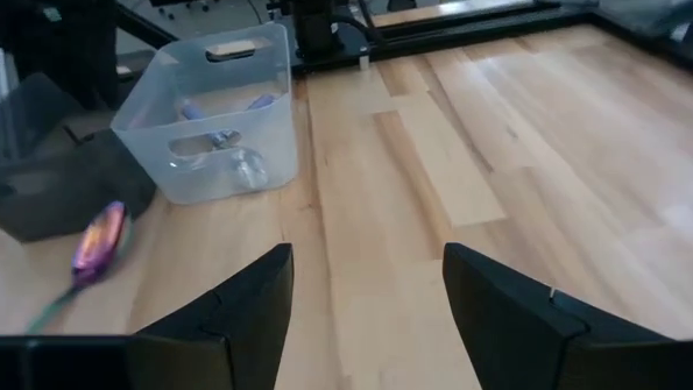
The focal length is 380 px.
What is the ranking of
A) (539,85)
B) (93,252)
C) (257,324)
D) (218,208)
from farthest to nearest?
(539,85)
(218,208)
(93,252)
(257,324)

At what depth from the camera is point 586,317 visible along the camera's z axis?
2.59 inches

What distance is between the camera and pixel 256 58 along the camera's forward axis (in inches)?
18.08

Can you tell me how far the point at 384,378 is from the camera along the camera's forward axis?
0.208m

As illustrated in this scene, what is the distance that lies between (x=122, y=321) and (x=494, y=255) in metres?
0.257

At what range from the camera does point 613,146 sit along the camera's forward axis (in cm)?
33.2

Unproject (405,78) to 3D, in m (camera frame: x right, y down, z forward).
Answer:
(0.074, -0.145, 0.469)

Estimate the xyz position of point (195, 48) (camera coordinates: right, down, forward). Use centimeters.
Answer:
(-17.4, -16.9, 42.7)

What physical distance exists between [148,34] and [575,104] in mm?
489

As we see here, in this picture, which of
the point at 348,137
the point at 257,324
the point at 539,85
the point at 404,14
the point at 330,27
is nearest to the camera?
the point at 257,324

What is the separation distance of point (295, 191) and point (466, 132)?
177mm

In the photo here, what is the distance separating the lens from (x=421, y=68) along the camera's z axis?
0.487 meters

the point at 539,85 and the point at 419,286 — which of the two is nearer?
the point at 419,286

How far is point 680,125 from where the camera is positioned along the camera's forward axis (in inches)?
13.45

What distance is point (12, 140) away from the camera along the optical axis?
33.3cm

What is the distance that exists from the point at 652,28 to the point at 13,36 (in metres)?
0.627

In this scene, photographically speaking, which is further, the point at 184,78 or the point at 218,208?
the point at 184,78

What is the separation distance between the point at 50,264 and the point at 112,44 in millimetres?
187

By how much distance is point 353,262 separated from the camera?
0.269m

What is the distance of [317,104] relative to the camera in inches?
17.48

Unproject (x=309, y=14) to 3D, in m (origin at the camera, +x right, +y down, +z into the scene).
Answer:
(-0.047, -0.225, 0.466)

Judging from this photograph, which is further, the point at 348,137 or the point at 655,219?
the point at 348,137

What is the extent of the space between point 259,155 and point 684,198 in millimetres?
325
